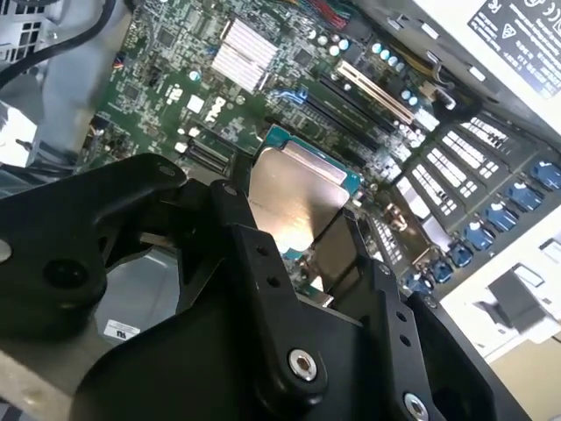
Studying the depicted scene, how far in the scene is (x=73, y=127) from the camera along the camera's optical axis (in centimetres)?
34.6

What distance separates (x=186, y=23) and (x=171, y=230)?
0.25 meters

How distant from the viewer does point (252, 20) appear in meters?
0.28

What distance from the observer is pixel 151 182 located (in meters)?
0.10

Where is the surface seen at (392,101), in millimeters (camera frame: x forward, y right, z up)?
(307, 100, 96)

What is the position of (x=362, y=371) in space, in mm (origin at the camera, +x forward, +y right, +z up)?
(76, 18, -36)

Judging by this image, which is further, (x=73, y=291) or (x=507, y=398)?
(x=507, y=398)

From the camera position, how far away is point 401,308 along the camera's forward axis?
9.7 cm

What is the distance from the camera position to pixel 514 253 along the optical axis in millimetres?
226

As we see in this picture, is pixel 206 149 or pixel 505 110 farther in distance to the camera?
pixel 206 149

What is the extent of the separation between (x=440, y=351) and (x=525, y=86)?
15.0 cm

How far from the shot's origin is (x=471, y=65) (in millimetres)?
189

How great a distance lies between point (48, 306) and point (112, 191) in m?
0.04

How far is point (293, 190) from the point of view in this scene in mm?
144

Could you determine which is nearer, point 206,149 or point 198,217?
point 198,217

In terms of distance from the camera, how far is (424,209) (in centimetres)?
30.5

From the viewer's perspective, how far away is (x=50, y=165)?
1.201 feet

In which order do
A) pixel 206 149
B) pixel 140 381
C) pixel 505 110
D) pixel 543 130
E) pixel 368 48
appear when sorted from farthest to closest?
pixel 206 149 > pixel 368 48 > pixel 505 110 > pixel 543 130 > pixel 140 381

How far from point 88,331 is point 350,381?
5.2 centimetres

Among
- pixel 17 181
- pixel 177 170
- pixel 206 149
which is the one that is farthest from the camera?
pixel 17 181

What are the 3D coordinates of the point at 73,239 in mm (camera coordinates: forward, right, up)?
(68, -41, -6)

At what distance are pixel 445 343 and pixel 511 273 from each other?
1.080 ft

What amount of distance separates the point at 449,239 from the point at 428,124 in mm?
122
